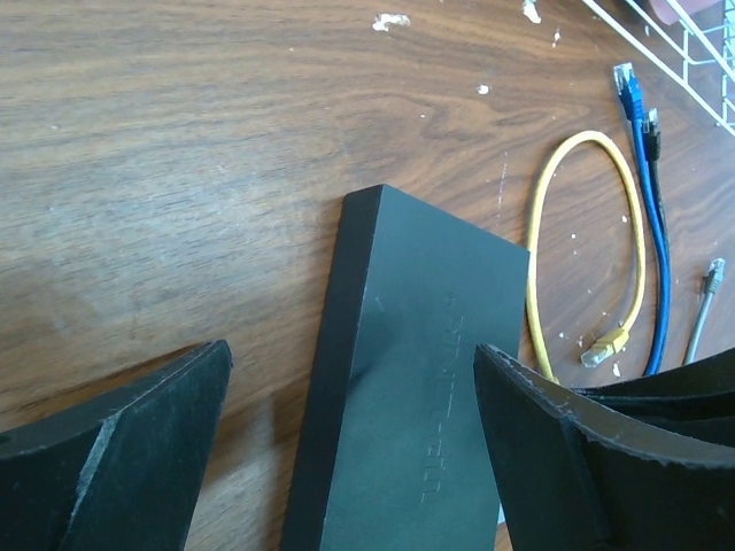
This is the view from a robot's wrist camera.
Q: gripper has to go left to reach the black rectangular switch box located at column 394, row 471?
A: no
